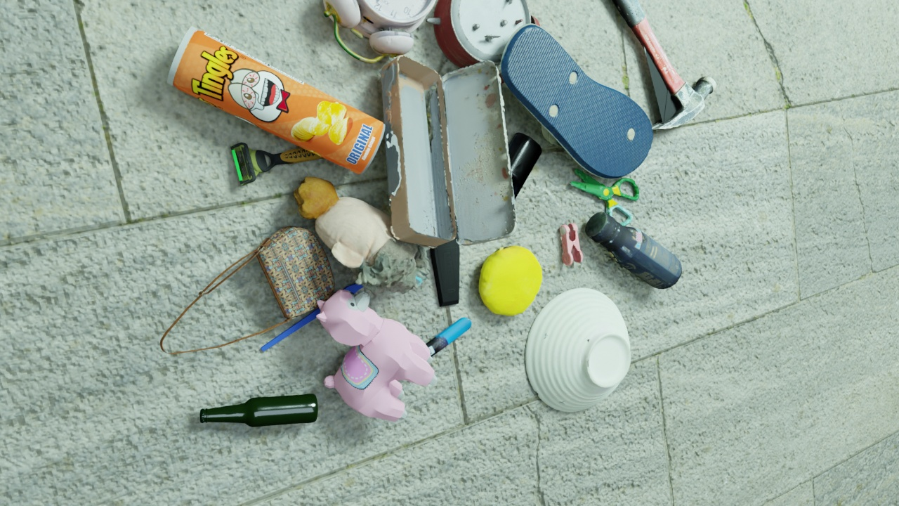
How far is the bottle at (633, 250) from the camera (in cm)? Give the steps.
Opposite edges: (589, 219), (678, 280)
True size parallel to the image plane ≈ 15.3 cm
Size in the image = √((678 - 589)² + (280 - 219)²) = 108 px
Focal length ≈ 640 px
Distance = focal length × true size / size in the image = 640 × 15.3 / 108 = 90.7 cm
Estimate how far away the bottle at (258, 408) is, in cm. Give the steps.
Opposite edges: (200, 415), (318, 408)
True size parallel to the image plane ≈ 13.0 cm
Size in the image = √((318 - 200)² + (415 - 408)²) = 118 px
Distance = focal length × true size / size in the image = 640 × 13.0 / 118 = 70.5 cm
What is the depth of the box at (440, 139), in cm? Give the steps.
Opposite edges: (404, 55), (421, 245)
True size parallel to the image plane ≈ 21.1 cm
Size in the image = √((421 - 404)² + (245 - 55)²) = 191 px
Distance = focal length × true size / size in the image = 640 × 21.1 / 191 = 70.7 cm
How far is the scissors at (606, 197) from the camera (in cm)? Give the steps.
Opposite edges: (573, 171), (632, 216)
True size parallel to the image plane ≈ 10.4 cm
Size in the image = √((632 - 573)² + (216 - 171)²) = 74 px
Distance = focal length × true size / size in the image = 640 × 10.4 / 74 = 89.9 cm
